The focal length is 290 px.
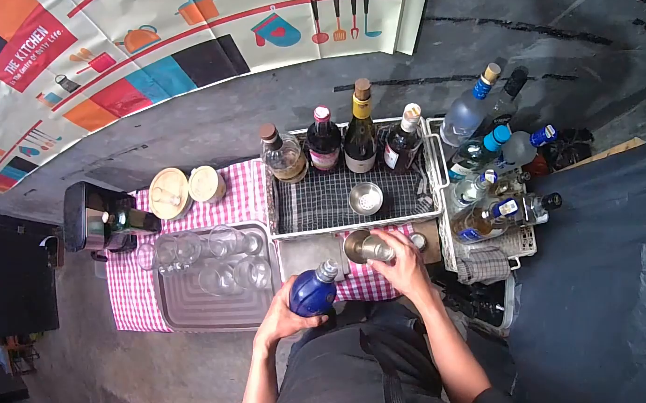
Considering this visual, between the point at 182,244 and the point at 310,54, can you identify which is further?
the point at 182,244

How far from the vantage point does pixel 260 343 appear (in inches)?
18.33

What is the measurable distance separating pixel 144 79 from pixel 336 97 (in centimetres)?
39.4

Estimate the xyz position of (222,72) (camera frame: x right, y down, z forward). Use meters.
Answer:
(-0.179, -0.224, 0.446)

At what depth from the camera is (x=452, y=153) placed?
0.64 m

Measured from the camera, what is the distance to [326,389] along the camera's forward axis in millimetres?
318

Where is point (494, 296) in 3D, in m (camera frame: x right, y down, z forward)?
(0.517, 0.292, 0.730)

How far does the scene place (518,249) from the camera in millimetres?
646

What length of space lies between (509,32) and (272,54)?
41.6 centimetres

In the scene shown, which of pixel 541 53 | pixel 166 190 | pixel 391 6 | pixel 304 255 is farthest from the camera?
pixel 166 190

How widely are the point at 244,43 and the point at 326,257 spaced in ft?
1.66

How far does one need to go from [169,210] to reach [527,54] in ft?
3.31

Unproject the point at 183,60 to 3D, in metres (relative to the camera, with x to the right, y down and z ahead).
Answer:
(-0.234, -0.230, 0.392)

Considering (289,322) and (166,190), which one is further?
(166,190)

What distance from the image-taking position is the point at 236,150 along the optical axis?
31.10 inches

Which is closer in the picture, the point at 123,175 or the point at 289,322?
the point at 289,322

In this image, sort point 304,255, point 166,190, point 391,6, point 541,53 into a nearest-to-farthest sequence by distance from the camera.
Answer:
1. point 391,6
2. point 541,53
3. point 304,255
4. point 166,190

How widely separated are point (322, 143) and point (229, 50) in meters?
0.26

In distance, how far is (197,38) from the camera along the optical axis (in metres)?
0.35

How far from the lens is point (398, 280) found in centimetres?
49.0

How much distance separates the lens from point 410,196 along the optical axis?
0.71 metres

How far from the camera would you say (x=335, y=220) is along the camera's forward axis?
72.5 cm

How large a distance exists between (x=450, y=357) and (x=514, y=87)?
1.744ft
